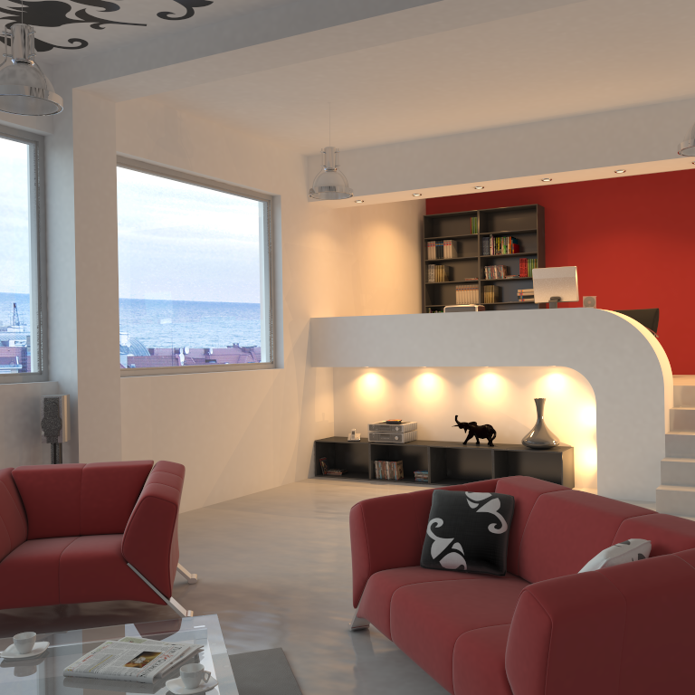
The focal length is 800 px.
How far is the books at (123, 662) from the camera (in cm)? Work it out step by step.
Edges: (63, 674), (201, 647)
True span ≈ 50.2 cm
Span in pixels = √((201 − 63)² + (674 − 647)²) = 141 px
Distance from the camera = focal length × true span ÷ span in pixels = 800 × 50.2 ÷ 141 = 284.8 cm
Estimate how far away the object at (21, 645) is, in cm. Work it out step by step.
Edges: (1, 652), (48, 647)
True span ≈ 17.6 cm
Span in pixels = √((48 − 1)² + (652 − 647)²) = 47 px
Distance from the camera = focal length × true span ÷ span in pixels = 800 × 17.6 ÷ 47 = 299.6 cm
